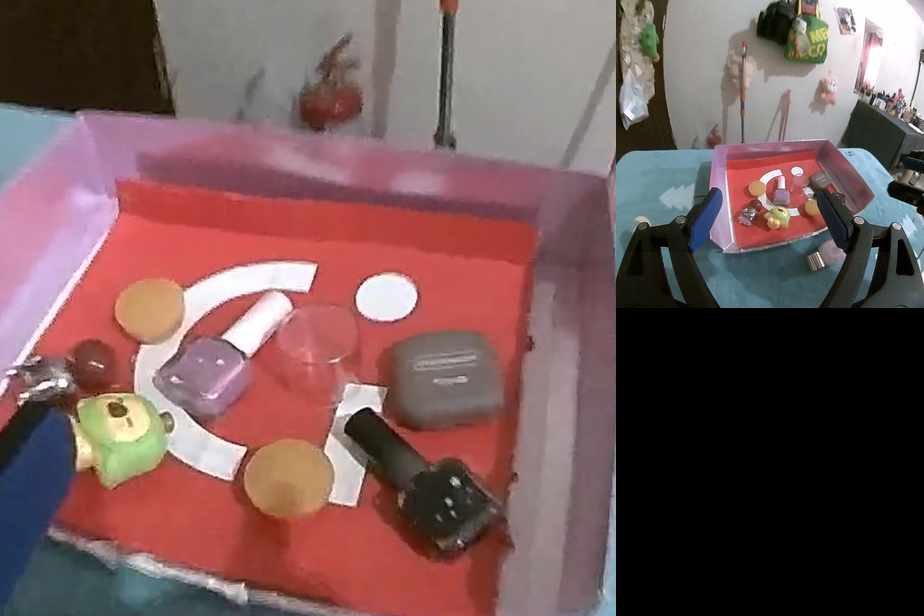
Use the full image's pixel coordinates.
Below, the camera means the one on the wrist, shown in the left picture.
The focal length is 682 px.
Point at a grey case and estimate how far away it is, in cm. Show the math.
Position in the image: (444, 383)
Edges: (387, 380), (503, 380)
Size in pixels = 503 − 387 = 116 px
True size ≈ 5.3 cm
Distance = focal length × true size ÷ size in pixels = 682 × 5.3 ÷ 116 = 31.2 cm
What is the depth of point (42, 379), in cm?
29.5
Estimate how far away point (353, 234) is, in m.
0.388
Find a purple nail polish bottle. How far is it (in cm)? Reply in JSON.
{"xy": [207, 372], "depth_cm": 30.8}
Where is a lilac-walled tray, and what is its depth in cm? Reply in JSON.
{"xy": [572, 331], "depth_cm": 34.0}
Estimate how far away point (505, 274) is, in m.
0.366
